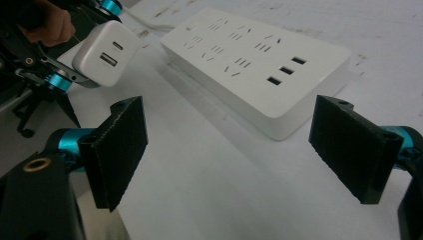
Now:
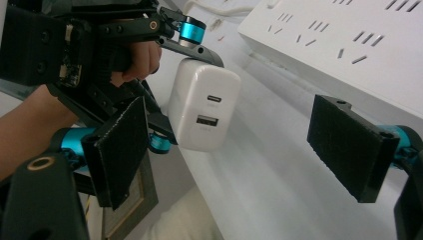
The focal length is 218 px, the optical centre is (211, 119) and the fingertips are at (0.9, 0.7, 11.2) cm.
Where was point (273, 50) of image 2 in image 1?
[184, 61]
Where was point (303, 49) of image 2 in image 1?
[204, 63]
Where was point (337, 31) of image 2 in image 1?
[227, 55]
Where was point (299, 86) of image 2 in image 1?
[200, 92]
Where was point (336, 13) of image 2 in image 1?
[229, 43]
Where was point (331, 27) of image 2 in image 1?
[224, 51]
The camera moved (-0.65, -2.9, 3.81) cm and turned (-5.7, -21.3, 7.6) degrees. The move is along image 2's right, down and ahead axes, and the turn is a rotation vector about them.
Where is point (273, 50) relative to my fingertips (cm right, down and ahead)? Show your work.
Same point in image 1: (184, 61)
Lens distortion: small
Without the rotation = (184, 61) rotated by (5.7, 21.3, -7.6) degrees = (257, 34)
Shift in x = 257 - 273 = -16 px
Pixels from centre = 257 - 211 = 46 px
Depth = (focal length · move right - pixels from centre · move ahead) / shift = (218 · (-0.65) - 46 · 3.81) / (-16) = (-141.7 - 175.26) / (-16) = -316.96 / (-16) = 19.8 cm
Right of the camera = (x - centre x) · depth / focal length = (273 - 211) · 19.8 / 218 = 5.6 cm
Down from the camera = (y - centre y) · depth / focal length = (50 - 119) · 19.8 / 218 = -6.3 cm
Offset = (right, down, depth) - fingertips = (5.6, -6.3, 19.8) - (0.9, 0.7, 11.2) = (4.7, -7.0, 8.6) cm
Between the fingers? no
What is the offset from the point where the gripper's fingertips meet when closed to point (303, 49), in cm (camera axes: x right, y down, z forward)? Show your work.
Same point in image 1: (204, 63)
Lens distortion: small
Without the rotation = (204, 63) rotated by (5.7, 21.3, -7.6) degrees = (279, 31)
Shift in x = 279 - 303 = -24 px
Pixels from centre = 279 - 211 = 68 px
Depth = (focal length · move right - pixels from centre · move ahead) / shift = (218 · (-0.65) - 68 · 3.81) / (-24) = (-141.7 - 259.08) / (-24) = -400.78 / (-24) = 16.7 cm
Right of the camera ≈ 7.2 cm
Down from the camera ≈ -5.4 cm
Offset = (right, down, depth) - fingertips = (7.2, -5.4, 16.7) - (0.9, 0.7, 11.2) = (6.3, -6.1, 5.5) cm
Between the fingers? no
